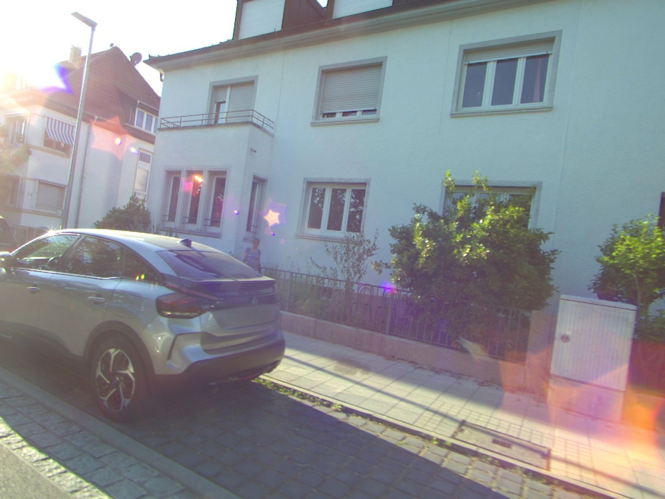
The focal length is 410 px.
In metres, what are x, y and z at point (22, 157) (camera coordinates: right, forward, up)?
(-14.79, 18.91, 4.23)

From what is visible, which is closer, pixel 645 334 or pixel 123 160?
pixel 645 334

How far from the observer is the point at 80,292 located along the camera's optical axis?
11.5ft

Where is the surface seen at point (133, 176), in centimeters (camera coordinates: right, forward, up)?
(-1158, 2332, 405)

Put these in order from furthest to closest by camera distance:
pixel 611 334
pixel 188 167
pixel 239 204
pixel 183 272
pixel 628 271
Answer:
pixel 188 167
pixel 239 204
pixel 628 271
pixel 611 334
pixel 183 272

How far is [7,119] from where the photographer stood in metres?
20.4

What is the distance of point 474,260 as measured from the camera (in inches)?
231

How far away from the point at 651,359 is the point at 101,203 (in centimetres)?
2438

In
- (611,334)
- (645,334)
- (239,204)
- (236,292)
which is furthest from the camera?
(239,204)

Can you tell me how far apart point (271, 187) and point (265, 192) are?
22 centimetres

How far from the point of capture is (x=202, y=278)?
3.37m

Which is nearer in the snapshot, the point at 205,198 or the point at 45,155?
the point at 205,198

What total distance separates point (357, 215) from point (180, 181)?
6750 millimetres

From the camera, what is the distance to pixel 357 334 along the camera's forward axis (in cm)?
694

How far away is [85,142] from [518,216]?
2254 centimetres

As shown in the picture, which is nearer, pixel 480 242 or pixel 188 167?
pixel 480 242

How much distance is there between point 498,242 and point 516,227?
49 centimetres

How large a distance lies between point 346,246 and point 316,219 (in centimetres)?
599

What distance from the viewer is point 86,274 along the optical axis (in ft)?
11.9

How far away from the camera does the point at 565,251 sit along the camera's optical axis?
8347mm

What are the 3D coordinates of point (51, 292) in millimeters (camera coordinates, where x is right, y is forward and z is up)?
(-2648, 3713, -384)

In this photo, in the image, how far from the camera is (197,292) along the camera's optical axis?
129 inches

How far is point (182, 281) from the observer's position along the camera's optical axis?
327 centimetres
